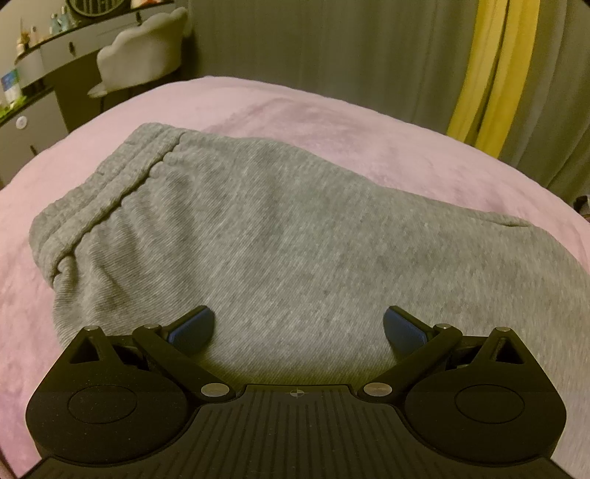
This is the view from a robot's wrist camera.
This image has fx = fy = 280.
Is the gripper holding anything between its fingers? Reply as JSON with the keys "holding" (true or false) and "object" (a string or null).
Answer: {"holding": false, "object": null}
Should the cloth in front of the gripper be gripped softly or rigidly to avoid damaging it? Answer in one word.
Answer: Softly
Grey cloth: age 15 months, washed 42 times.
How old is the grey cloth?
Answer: The grey cloth is 15 months old.
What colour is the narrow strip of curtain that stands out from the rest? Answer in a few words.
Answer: Bright yellow
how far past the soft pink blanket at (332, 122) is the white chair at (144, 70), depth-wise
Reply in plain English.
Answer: The range offset of the white chair at (144, 70) beyond the soft pink blanket at (332, 122) is 60 centimetres.
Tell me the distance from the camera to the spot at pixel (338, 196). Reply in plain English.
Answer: The image puts the spot at pixel (338, 196) at a depth of 18 centimetres.
